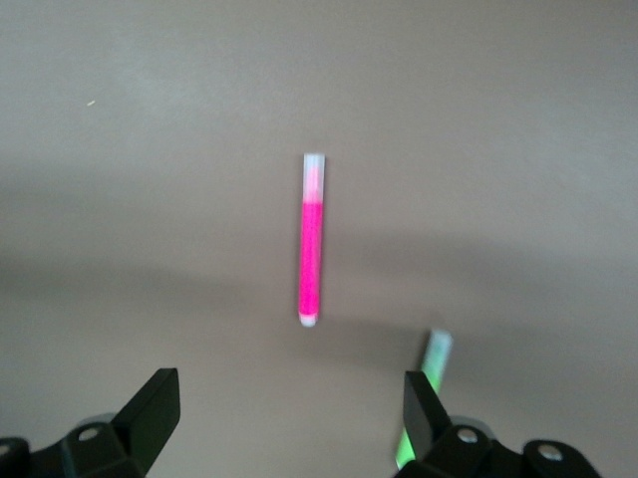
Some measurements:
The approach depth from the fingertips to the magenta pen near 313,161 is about 13.6 cm.
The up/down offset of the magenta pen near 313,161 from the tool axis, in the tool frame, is 10.3 cm up.
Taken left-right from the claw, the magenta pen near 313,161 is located 0.6 cm right.
